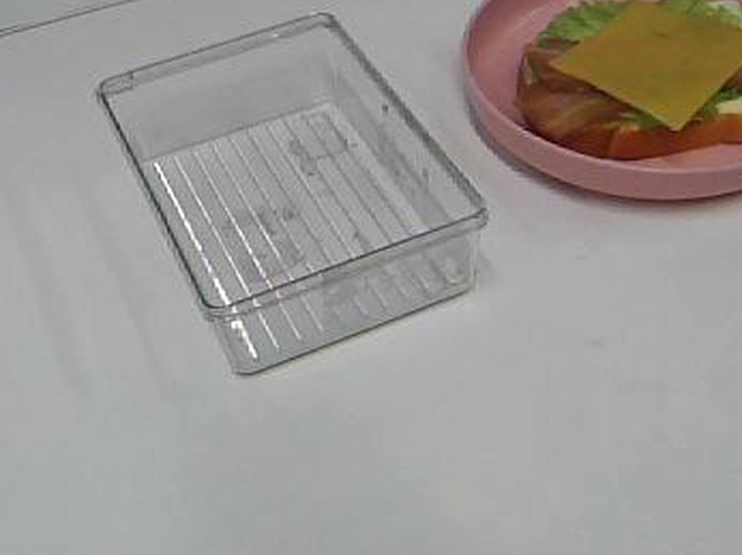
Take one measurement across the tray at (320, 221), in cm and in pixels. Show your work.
Real size ≈ 13.7 cm
Edges: (170, 240), (416, 122)
Apparent size = sqrt((416 - 170)^2 + (240 - 122)^2) = 273 px
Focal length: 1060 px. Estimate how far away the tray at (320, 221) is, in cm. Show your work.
Distance from the camera = focal length * real size / apparent size = 1060 * 13.7 / 273 = 53.2 cm
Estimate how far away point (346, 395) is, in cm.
46.6
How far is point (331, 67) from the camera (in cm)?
58.4
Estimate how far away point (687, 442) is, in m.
0.437
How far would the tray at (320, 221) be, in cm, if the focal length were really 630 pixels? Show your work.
Distance from the camera = focal length * real size / apparent size = 630 * 13.7 / 273 = 31.6 cm
